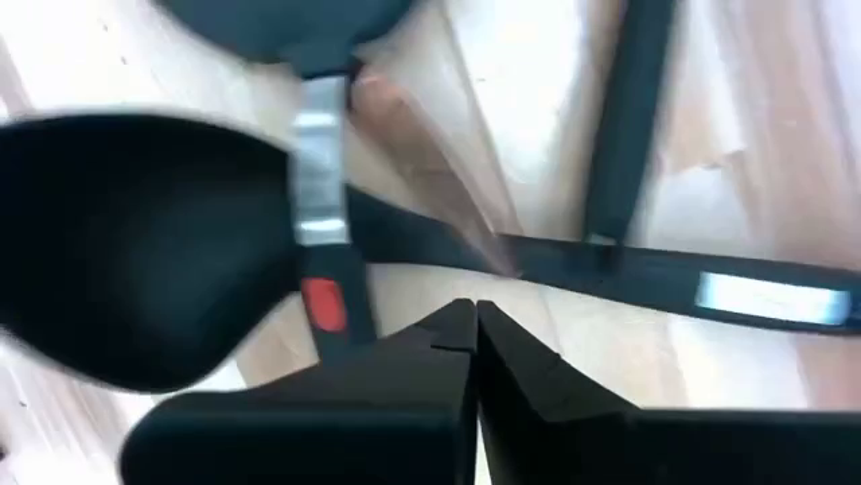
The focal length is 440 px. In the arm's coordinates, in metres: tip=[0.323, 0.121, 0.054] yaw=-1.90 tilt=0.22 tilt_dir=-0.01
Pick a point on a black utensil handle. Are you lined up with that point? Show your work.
Black utensil handle: pixel (337, 295)
Where the gripper would land: (468, 271)
Offset right in the image ≈ -0.045 m
Offset up in the image ≈ -0.005 m
Image right, in the arm's axes = (cos(yaw), sin(yaw)) = (cos(-1.90), sin(-1.90)) = (-0.323, -0.946)
Image up, in the arm's axes = (-sin(yaw), cos(yaw)) = (0.946, -0.323)
Move = offset right × image right + offset up × image up = -0.045 × (-0.323, -0.946) + (-0.005) × (0.946, -0.323) = (0.010, 0.044) m
Target = tip + move = (0.323, 0.121) + (0.010, 0.044) = (0.333, 0.165) m
Length of the move = √(0.010² + 0.044²) = 0.045 m
Lined up (within 0.02 m)? 0.045 ≥ 0.02, so no
